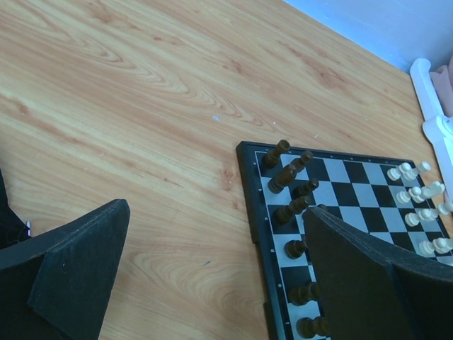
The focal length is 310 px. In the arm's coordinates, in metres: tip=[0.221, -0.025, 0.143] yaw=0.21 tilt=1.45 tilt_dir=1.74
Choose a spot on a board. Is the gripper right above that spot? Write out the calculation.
Board: at (356, 191)
Spot straight below the gripper: (158, 275)
Gap right in the picture ~ 0.223 m
Gap up in the picture ~ 0.118 m
Picture right, in the arm's axes = (cos(yaw), sin(yaw)) = (cos(0.21), sin(0.21)) = (0.978, 0.208)
Picture up, in the arm's axes = (-sin(yaw), cos(yaw)) = (-0.208, 0.978)
Move = gap right * picture right + gap up * picture up = 0.223 * (0.978, 0.208) + 0.118 * (-0.208, 0.978) = (0.194, 0.162) m
Goal = tip + move = (0.221, -0.025) + (0.194, 0.162) = (0.415, 0.137) m
Length of the move = sqrt(0.194**2 + 0.162**2) = 0.253 m
Lined up (within 0.02 m)? 0.253 >= 0.02, so no
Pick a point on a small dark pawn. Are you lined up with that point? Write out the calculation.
Small dark pawn: at (272, 156)
Spot straight below the gripper: (158, 275)
Gap right in the picture ~ 0.101 m
Gap up in the picture ~ 0.130 m
Picture right, in the arm's axes = (cos(yaw), sin(yaw)) = (cos(0.21), sin(0.21)) = (0.978, 0.208)
Picture up, in the arm's axes = (-sin(yaw), cos(yaw)) = (-0.208, 0.978)
Move = gap right * picture right + gap up * picture up = 0.101 * (0.978, 0.208) + 0.130 * (-0.208, 0.978) = (0.072, 0.148) m
Goal = tip + move = (0.221, -0.025) + (0.072, 0.148) = (0.293, 0.123) m
Length of the move = sqrt(0.072**2 + 0.148**2) = 0.165 m
Lined up (within 0.02 m)? 0.165 >= 0.02, so no
